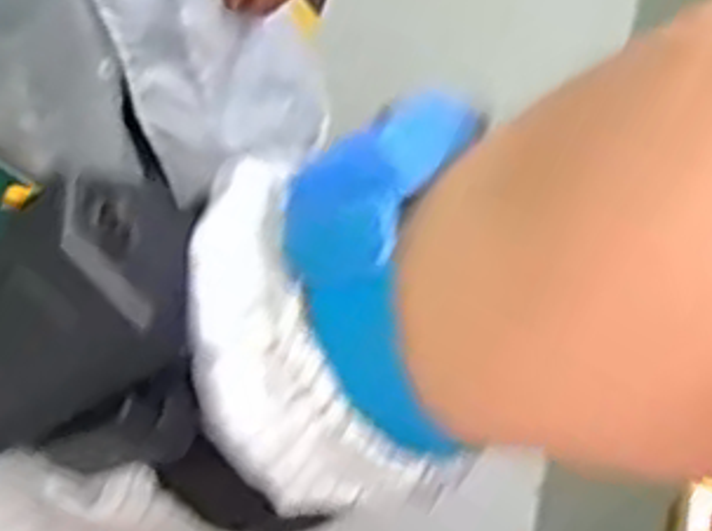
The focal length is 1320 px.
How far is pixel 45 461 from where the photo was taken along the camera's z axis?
9.83 inches

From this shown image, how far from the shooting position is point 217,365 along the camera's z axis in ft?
0.765

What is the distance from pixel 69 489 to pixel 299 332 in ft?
0.191

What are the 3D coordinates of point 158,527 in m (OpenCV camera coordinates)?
(-0.040, 0.053, 0.264)

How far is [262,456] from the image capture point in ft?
0.770

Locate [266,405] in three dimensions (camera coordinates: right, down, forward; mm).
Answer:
(-16, 25, 235)

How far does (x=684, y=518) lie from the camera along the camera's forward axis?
3.256ft

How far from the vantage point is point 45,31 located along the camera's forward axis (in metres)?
0.944

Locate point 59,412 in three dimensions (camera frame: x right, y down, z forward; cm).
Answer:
(-5.3, 2.6, 23.2)

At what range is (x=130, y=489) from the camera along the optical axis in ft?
0.836

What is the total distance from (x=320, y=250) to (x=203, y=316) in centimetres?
2.4

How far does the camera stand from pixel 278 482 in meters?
0.237

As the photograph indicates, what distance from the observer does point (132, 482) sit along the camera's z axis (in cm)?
25.4

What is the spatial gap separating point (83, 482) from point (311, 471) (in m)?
0.047

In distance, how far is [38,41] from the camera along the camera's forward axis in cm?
94.9
